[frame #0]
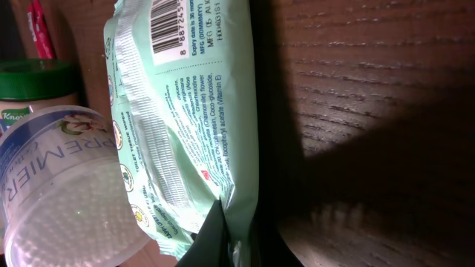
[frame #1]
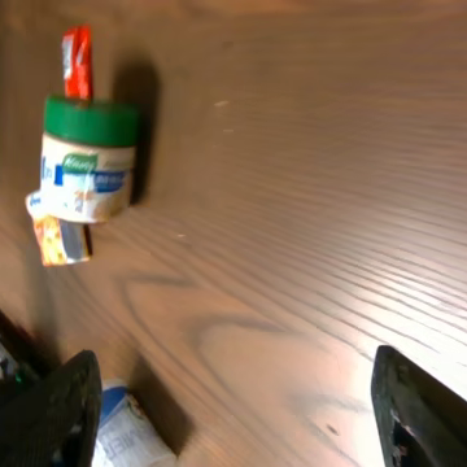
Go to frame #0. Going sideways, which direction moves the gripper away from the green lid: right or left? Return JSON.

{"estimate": "right"}

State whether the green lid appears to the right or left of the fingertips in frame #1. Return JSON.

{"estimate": "left"}

